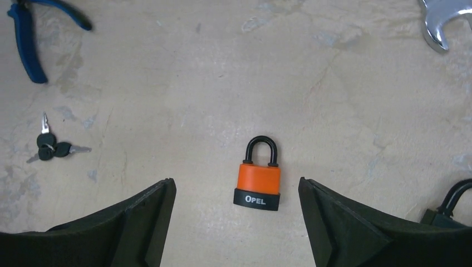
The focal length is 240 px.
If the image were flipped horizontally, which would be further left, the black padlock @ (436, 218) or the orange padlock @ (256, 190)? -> the black padlock
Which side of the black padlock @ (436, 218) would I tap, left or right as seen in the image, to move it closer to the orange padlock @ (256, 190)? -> right
